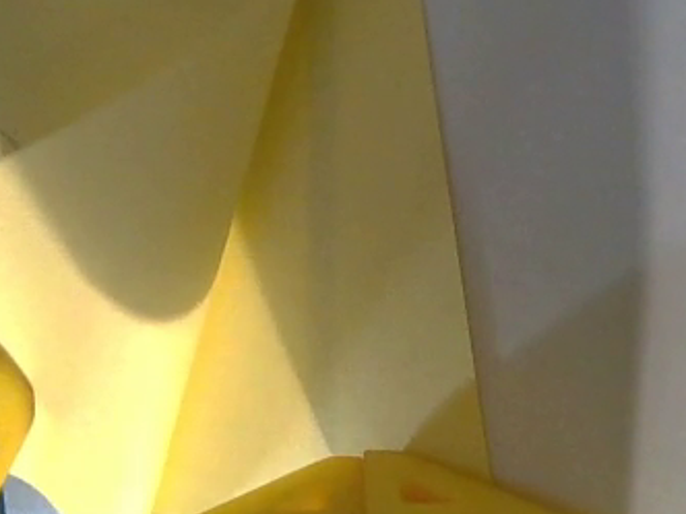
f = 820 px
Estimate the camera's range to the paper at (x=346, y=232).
89 mm
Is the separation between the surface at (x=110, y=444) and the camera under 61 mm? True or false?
false
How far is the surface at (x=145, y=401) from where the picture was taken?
116 mm
